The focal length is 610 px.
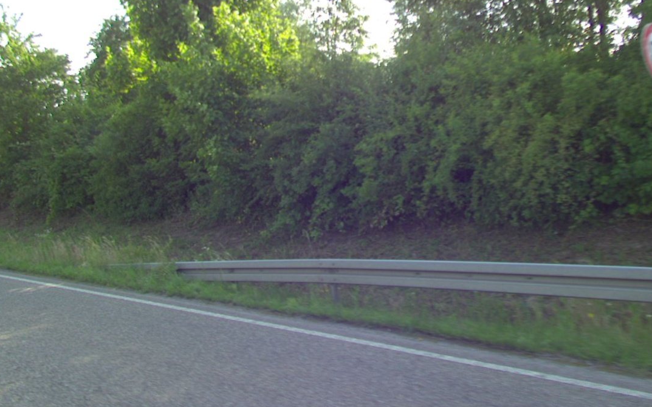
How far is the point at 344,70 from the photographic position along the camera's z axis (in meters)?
13.1

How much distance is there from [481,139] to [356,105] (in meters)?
3.19

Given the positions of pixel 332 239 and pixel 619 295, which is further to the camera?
pixel 332 239

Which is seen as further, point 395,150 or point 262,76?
point 262,76

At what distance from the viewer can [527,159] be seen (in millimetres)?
9333

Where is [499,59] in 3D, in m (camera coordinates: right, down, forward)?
(3.34, -2.69, 11.64)

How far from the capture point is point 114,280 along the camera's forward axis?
1023 centimetres

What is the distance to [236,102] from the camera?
47.0 ft

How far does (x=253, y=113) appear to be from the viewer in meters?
14.4

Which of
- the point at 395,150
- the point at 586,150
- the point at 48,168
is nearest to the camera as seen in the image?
the point at 586,150

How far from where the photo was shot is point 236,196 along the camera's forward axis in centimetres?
1423

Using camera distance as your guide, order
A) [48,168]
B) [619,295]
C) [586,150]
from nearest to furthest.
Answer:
[619,295] → [586,150] → [48,168]

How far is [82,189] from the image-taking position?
20074mm

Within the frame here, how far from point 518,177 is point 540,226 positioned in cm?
106

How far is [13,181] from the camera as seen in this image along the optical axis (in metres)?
23.5

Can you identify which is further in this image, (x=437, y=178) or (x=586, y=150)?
(x=437, y=178)

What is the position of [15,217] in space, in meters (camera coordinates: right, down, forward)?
(-11.39, 0.49, 22.09)

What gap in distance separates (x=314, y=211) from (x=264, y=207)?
1378 mm

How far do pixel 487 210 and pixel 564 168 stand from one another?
66.3 inches

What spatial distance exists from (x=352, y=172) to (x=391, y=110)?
147cm

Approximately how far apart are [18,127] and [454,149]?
20096 millimetres

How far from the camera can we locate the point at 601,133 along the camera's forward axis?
936cm

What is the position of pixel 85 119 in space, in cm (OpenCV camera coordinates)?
(-871, -295, 2179)
